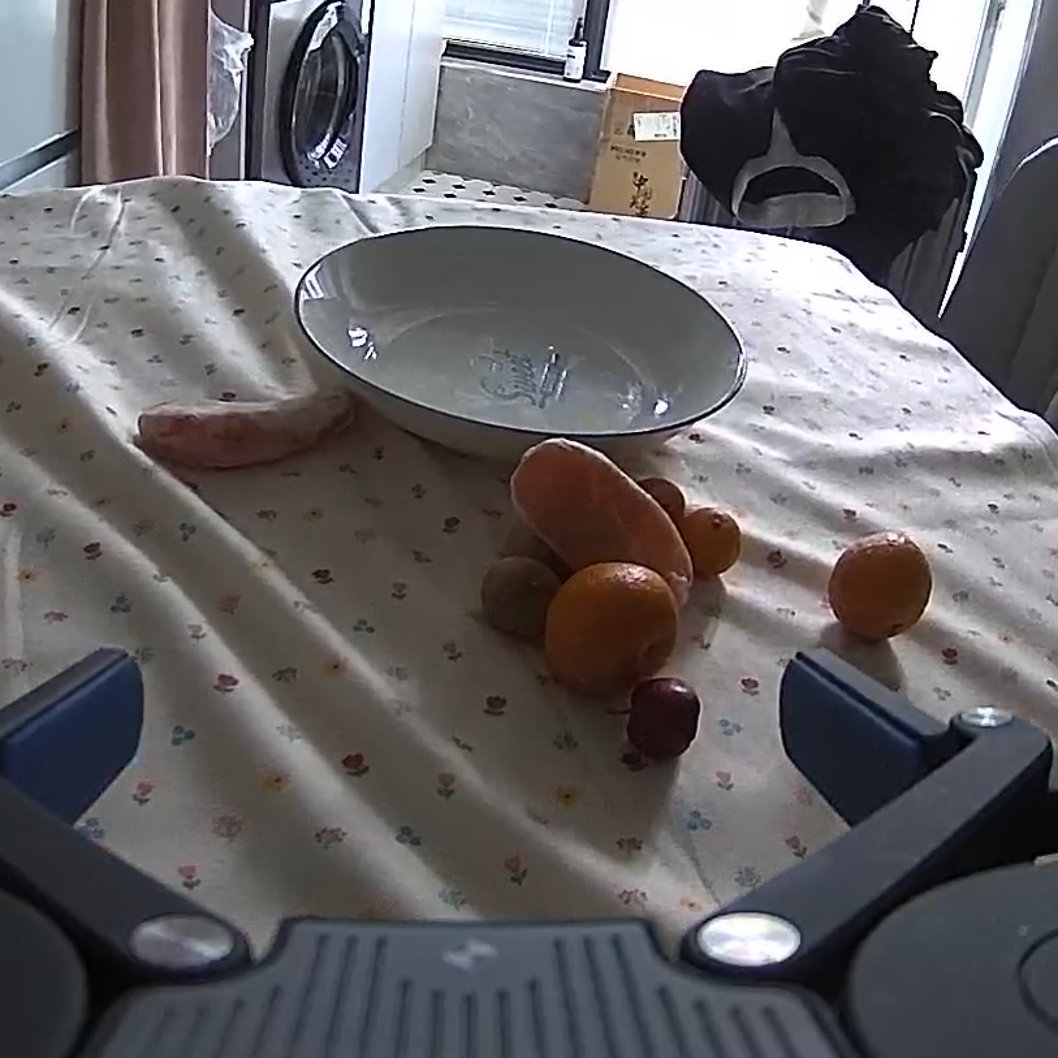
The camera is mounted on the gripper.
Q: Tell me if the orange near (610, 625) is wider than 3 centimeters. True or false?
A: true
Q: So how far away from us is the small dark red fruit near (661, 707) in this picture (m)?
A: Depth: 0.273 meters.
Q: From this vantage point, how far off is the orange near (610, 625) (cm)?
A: The camera is 28.2 centimeters from the orange near (610, 625).
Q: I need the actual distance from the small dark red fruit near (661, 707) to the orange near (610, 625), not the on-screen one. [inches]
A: I'd say 1.1 inches.
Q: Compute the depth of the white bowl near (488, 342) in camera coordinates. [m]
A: Looks like 0.478 meters.
